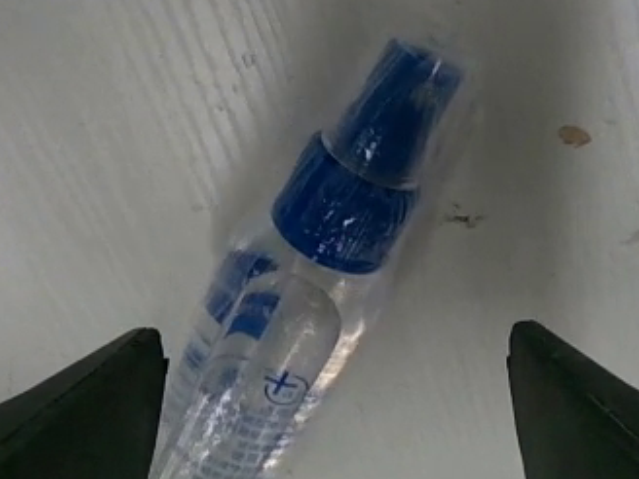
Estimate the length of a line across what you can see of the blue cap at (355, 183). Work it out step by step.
Real size ≈ 4.0 cm
Opposite edges: (313, 261), (427, 53)
Size in pixels = √((427 - 313)² + (261 - 53)²) = 237 px
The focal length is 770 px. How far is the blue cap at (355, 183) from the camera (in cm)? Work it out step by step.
Distance = focal length · real size / size in pixels = 770 · 4.0 / 237 = 13.0 cm
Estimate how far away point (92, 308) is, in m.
0.181
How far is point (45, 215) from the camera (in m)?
0.170
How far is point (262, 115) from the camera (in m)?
0.150
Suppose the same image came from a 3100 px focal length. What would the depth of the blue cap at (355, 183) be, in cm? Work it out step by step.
Distance = focal length · real size / size in pixels = 3100 · 4.0 / 237 = 52.3 cm
